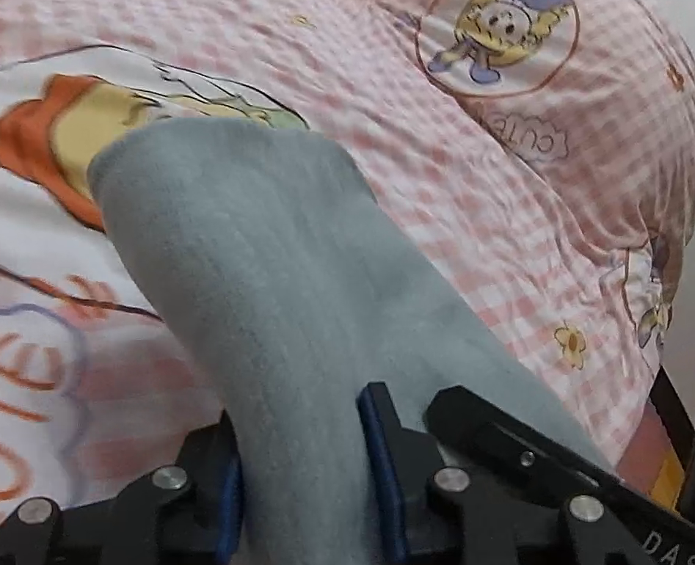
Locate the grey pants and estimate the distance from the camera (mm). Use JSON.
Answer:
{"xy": [250, 254], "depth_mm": 112}

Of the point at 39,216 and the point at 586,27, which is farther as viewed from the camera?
the point at 586,27

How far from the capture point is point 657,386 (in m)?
1.52

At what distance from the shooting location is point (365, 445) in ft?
0.33

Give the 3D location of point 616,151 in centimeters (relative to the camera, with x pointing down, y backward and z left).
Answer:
(-19.6, -57.9, -41.5)

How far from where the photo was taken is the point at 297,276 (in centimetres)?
12.2

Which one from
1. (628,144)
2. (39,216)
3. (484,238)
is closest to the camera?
(39,216)

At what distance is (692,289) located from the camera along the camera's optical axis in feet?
4.65

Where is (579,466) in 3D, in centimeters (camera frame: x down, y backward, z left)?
(5.6, -11.7, -7.3)

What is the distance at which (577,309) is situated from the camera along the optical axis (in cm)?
48.5

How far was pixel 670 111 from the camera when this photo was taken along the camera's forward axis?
1.795 feet

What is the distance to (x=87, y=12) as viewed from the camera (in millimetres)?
344

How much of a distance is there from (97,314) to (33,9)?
36.3cm

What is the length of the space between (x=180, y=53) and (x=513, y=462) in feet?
1.38

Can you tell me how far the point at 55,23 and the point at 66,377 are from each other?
351 millimetres

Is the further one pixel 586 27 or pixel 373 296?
pixel 586 27

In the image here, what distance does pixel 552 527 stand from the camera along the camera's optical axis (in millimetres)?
73

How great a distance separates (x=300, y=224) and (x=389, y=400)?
0.07 m
